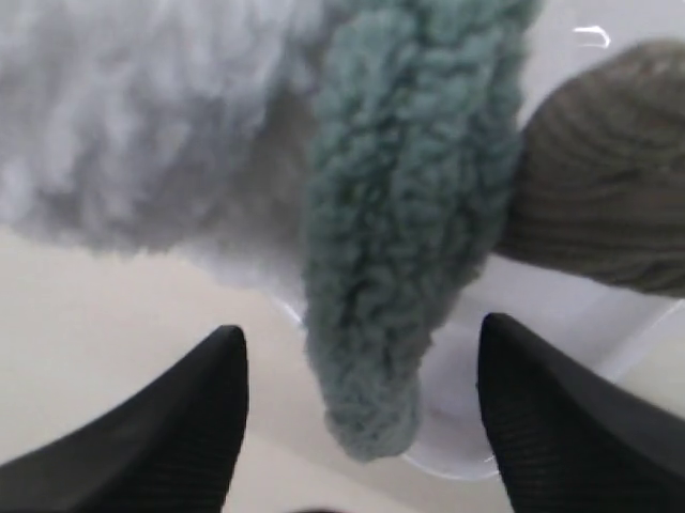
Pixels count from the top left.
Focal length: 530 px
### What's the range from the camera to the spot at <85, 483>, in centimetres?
About 5.7 cm.

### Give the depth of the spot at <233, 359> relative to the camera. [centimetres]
That's 10.8 cm.

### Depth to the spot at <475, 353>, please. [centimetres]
It's about 19.6 cm away.

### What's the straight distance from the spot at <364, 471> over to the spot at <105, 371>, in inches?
5.4 in or so.

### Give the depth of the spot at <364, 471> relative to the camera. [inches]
Estimated at 8.3 in.

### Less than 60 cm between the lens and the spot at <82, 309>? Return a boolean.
True

